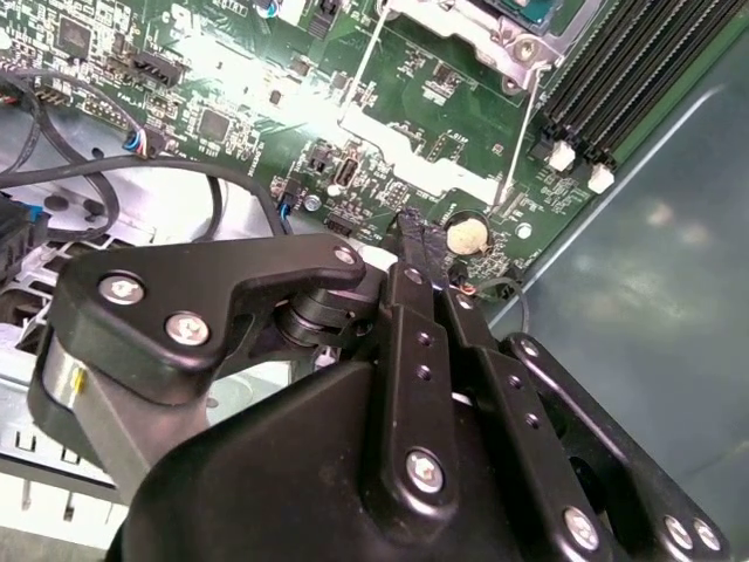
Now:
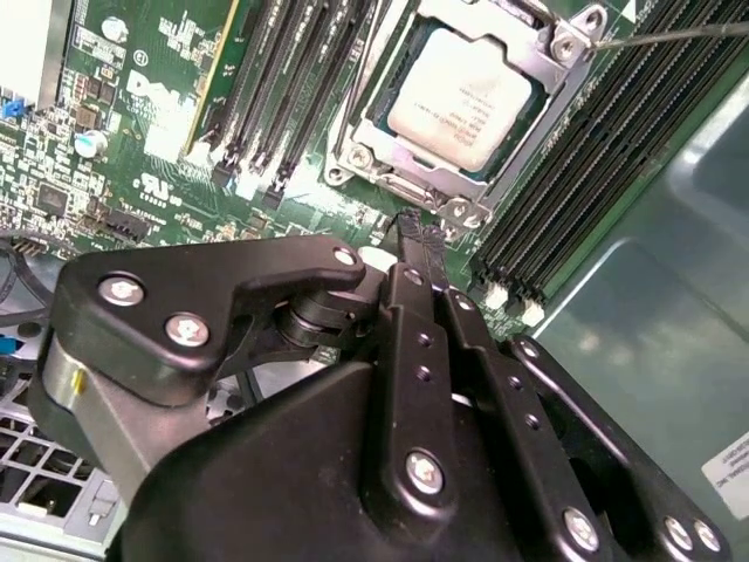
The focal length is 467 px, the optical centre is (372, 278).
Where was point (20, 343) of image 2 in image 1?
[48, 215]
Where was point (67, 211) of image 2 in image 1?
[90, 52]
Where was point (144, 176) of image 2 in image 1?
[174, 7]
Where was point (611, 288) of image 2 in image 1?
[696, 144]
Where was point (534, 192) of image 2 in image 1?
[615, 29]
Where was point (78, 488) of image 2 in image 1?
hidden
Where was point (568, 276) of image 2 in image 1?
[641, 141]
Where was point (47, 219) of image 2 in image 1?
[69, 63]
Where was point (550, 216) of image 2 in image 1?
[631, 60]
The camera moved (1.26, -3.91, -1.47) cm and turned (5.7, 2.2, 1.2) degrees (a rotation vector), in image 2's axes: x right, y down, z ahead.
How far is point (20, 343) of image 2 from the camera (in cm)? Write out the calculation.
In image 1: (48, 215)
Lens distortion: small
Corrected for the turn = (48, 215) rotated by (-5.7, -2.2, -1.2) degrees = (23, 268)
Disparity in y = 268 - 343 = -75 px
Pixels from centre = 268 - 278 = -10 px
Depth = (focal length * move down - pixels from centre * move ahead) / disparity = (467 * (-3.91) - (-10) * (-1.47)) / (-75) = (-1825.97 - 14.7) / (-75) = -1840.67 / (-75) = 24.5 cm
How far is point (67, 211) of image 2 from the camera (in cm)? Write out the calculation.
In image 1: (90, 52)
Lens distortion: small
Corrected for the turn = (90, 52) rotated by (-5.7, -2.2, -1.2) degrees = (73, 108)
Disparity in y = 108 - 211 = -103 px
Pixels from centre = 108 - 278 = -170 px
Depth = (focal length * move down - pixels from centre * move ahead) / disparity = (467 * (-3.91) - (-170) * (-1.47)) / (-103) = (-1825.97 - 249.9) / (-103) = -2075.87 / (-103) = 20.2 cm
